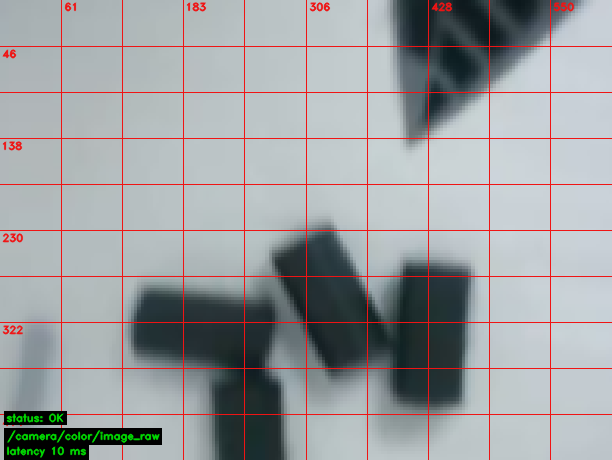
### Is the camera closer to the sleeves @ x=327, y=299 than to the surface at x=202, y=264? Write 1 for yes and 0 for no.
1

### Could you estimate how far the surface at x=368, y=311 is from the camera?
26.2 cm

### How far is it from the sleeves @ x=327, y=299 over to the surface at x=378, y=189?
7.3 cm

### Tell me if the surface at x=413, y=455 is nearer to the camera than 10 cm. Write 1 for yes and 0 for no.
0

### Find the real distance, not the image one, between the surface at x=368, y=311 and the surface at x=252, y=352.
5.4 cm

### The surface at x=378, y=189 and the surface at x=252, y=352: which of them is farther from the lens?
The surface at x=378, y=189

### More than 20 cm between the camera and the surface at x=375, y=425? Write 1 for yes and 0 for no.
1

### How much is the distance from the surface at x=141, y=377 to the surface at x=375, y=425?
12.0 cm

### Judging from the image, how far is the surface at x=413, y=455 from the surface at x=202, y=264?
13.9 cm

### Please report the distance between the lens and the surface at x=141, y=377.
30.2 cm

